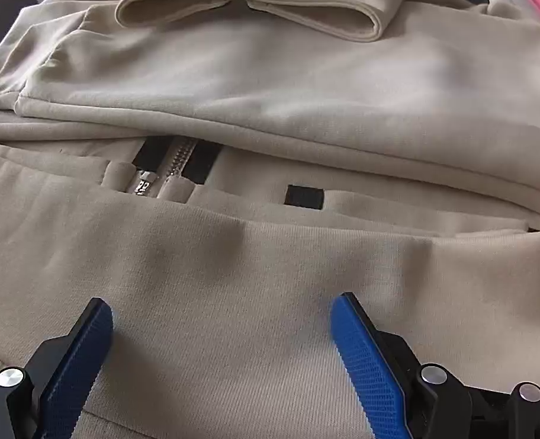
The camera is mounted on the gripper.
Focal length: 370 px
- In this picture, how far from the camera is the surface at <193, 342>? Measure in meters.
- Approximately 0.118 m.
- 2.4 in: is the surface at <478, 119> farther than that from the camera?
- Yep.
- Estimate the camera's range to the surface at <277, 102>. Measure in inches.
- Approximately 6.7 in.
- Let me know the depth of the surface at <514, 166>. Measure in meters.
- Approximately 0.134 m.
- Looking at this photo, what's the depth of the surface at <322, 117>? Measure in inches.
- Approximately 6.2 in.
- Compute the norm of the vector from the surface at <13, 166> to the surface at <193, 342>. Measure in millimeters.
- Approximately 146 mm.
